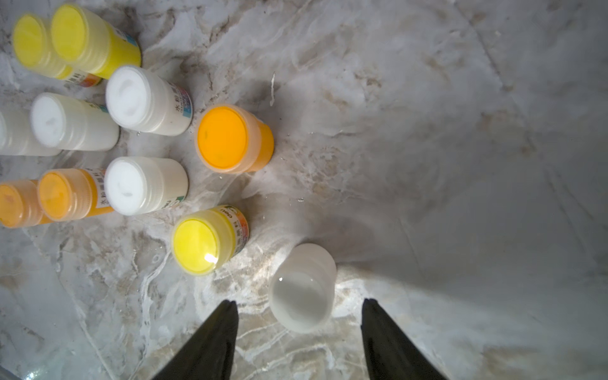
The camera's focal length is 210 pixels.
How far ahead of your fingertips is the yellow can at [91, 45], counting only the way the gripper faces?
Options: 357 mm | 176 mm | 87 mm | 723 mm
87 mm
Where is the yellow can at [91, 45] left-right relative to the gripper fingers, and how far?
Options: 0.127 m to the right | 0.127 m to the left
0.127 m to the left
